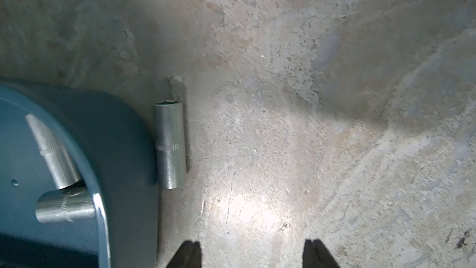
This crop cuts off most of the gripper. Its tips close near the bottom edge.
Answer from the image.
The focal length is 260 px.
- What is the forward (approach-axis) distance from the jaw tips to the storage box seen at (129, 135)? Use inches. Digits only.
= 2
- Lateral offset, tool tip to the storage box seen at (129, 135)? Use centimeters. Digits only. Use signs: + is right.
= -6
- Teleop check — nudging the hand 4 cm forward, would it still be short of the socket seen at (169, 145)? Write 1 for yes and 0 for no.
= 1
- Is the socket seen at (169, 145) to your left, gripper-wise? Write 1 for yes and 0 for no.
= 1
